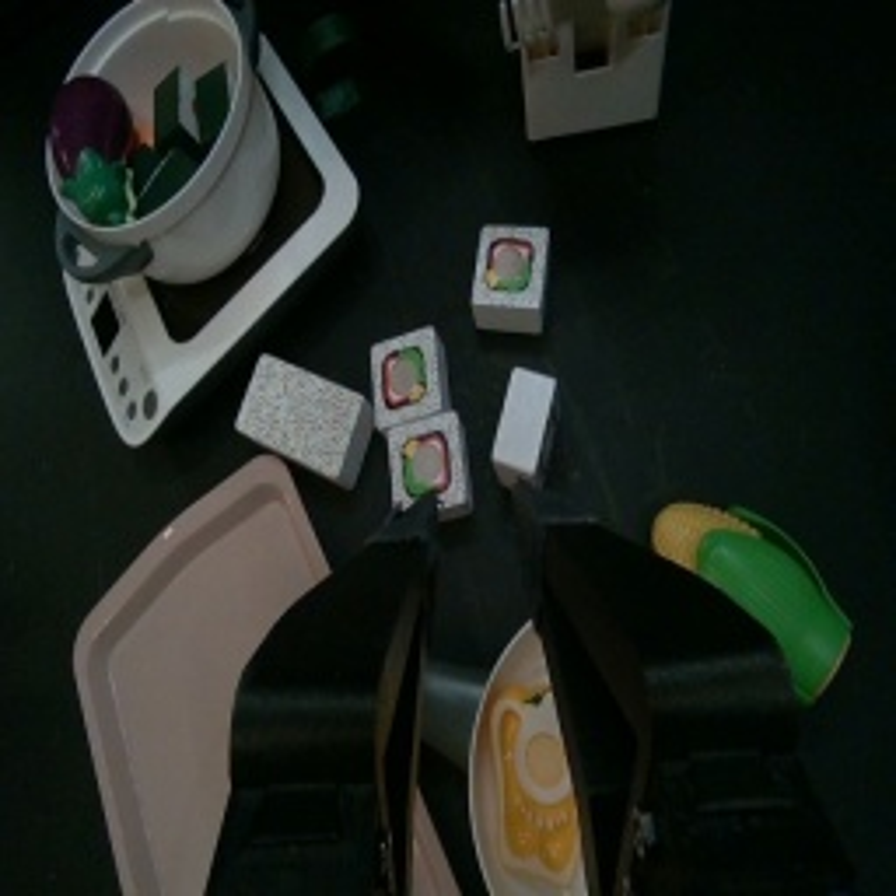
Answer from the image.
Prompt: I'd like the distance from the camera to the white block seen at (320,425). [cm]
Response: 29 cm

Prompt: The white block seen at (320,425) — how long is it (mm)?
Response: 73 mm

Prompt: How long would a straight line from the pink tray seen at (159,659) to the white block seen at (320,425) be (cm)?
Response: 13 cm

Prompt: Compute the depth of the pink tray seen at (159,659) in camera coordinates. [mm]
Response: 302 mm

